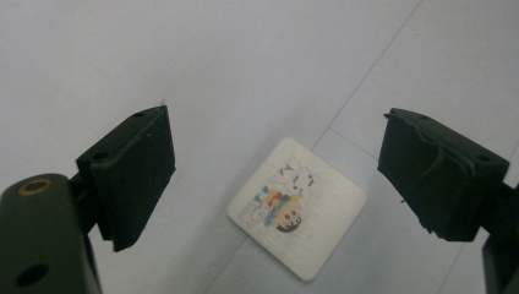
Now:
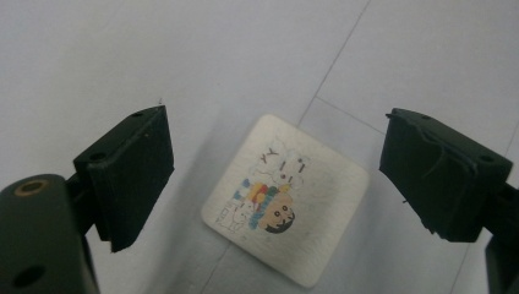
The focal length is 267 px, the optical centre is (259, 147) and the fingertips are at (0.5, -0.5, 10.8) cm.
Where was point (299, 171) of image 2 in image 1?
[309, 185]
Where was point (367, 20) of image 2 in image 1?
[378, 70]
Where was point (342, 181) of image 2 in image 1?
[343, 197]
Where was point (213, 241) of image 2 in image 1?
[234, 233]
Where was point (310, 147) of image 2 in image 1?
[319, 167]
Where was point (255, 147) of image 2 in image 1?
[275, 162]
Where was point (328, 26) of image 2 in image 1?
[344, 73]
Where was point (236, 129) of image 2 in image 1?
[262, 147]
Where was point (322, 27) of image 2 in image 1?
[339, 73]
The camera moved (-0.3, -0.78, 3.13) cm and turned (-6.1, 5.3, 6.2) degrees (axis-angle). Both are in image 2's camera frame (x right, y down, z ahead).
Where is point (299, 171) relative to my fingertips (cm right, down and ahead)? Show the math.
Match in image 1: (309, 185)
Lens distortion: small
Without the rotation = (309, 185) rotated by (6.1, -5.3, -6.2) degrees = (286, 152)
Disparity in y = 152 - 171 = -19 px
Pixels from centre = 152 - 147 = 5 px
Depth = (focal length × move down - pixels from centre × move ahead) / disparity = (267 × (-0.78) - 5 × 3.13) / (-19) = (-208.26 - 15.65) / (-19) = -223.91 / (-19) = 11.8 cm
Right of the camera = (x - centre x) × depth / focal length = (299 - 259) × 11.8 / 267 = 1.8 cm
Down from the camera = (y - centre y) × depth / focal length = (171 - 147) × 11.8 / 267 = 1.1 cm
Offset = (right, down, depth) - fingertips = (1.8, 1.1, 11.8) - (0.5, -0.5, 10.8) = (1.3, 1.6, 1.0) cm
Between the fingers? maybe
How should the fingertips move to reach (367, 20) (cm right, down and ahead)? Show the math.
Match in image 1: (378, 70)
Lens distortion: small
Without the rotation = (378, 70) rotated by (6.1, -5.3, -6.2) degrees = (343, 30)
Disparity in x = 343 - 367 = -24 px
Pixels from centre = 343 - 259 = 84 px
Depth = (focal length × move right - pixels from centre × move ahead) / disparity = (267 × (-0.3) - 84 × 3.13) / (-24) = (-80.1 - 262.92) / (-24) = -343.02 / (-24) = 14.3 cm
Right of the camera ≈ 5.9 cm
Down from the camera ≈ -6.9 cm
Offset = (right, down, depth) - fingertips = (5.9, -6.9, 14.3) - (0.5, -0.5, 10.8) = (5.4, -6.4, 3.5) cm
Between the fingers? no
